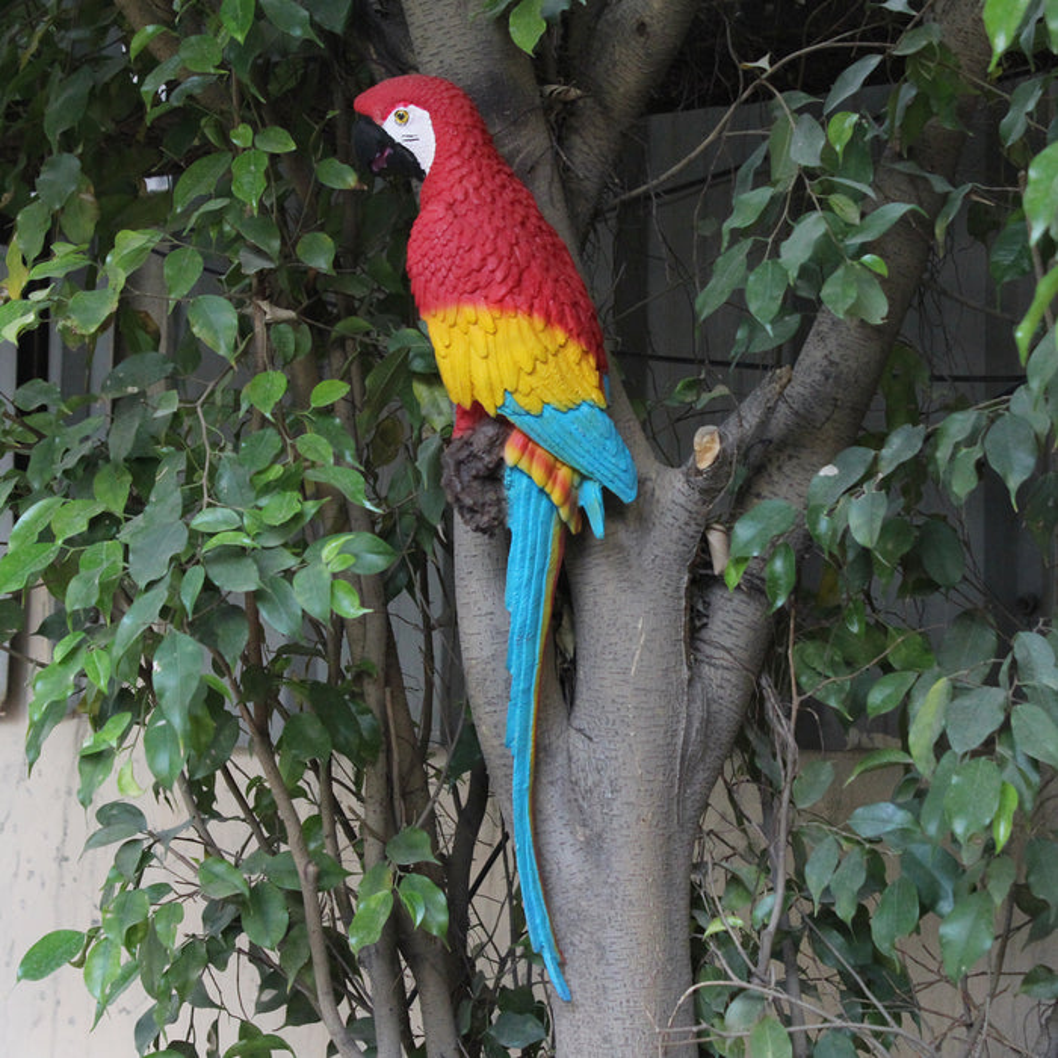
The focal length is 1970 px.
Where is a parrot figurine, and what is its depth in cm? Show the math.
Location: (505, 377)
Edge pixels: (445, 82), (566, 996)
Span in the image = sqrt((566 - 445)^2 + (996 - 82)^2) = 922 px
Real span ≈ 60.4 cm
Distance = focal length * real span / span in the image = 1970 * 60.4 / 922 = 129.1 cm
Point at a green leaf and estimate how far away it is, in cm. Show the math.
Location: (177, 679)
Edge pixels: (177, 632), (180, 739)
Span in the image = sqrt((180 - 177)^2 + (739 - 632)^2) = 107 px
Real span ≈ 6.7 cm
Distance = focal length * real span / span in the image = 1970 * 6.7 / 107 = 123.4 cm
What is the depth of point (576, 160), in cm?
142.1
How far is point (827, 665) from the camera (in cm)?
134.3
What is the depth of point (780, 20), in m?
1.730
